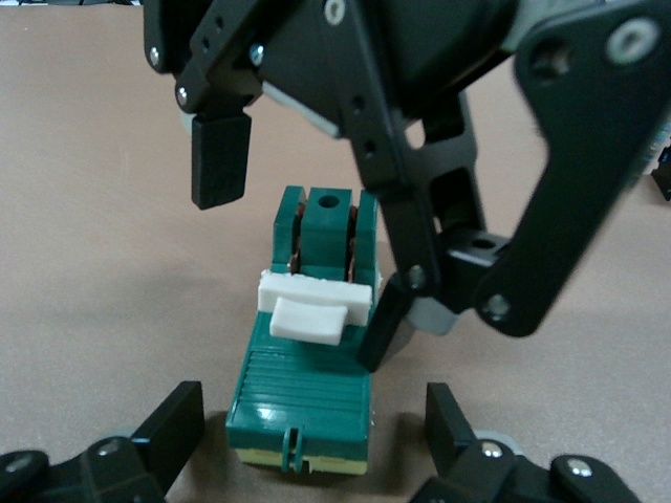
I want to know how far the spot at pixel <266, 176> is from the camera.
Approx. 26.7 cm
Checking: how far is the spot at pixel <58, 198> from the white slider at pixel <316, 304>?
Approx. 21.1 cm
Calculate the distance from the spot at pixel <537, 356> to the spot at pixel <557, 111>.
Approx. 12.6 cm
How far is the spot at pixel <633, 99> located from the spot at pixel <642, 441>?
Approx. 13.5 cm
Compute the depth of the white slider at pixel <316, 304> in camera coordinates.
Approx. 13.1 cm
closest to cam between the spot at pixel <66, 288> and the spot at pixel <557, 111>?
The spot at pixel <557, 111>
